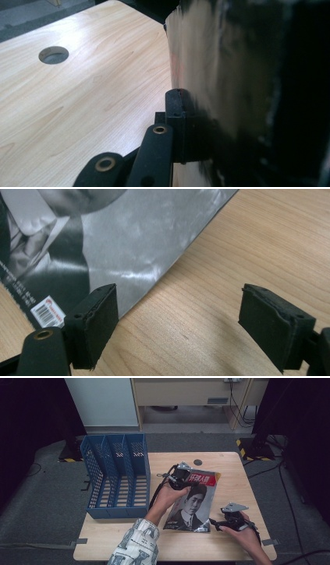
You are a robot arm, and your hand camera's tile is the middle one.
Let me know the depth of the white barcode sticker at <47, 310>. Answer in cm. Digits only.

12.4

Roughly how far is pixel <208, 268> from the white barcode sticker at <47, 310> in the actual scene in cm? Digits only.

12.8

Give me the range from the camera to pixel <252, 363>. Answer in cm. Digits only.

10.6

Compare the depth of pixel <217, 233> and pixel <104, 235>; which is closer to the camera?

pixel <104, 235>

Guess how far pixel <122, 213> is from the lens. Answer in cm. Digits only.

12.8

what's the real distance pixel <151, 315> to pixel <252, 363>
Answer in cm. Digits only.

7.2

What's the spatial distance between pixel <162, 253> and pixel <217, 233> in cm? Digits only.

6.6

